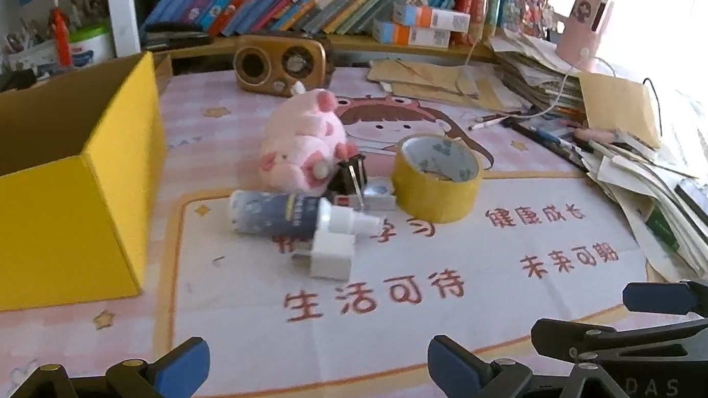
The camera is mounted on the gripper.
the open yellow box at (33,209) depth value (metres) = 0.173
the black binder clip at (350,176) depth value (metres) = 0.296
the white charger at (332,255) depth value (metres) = 0.251
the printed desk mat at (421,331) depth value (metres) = 0.238
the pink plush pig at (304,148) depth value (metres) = 0.286
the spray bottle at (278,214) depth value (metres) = 0.273
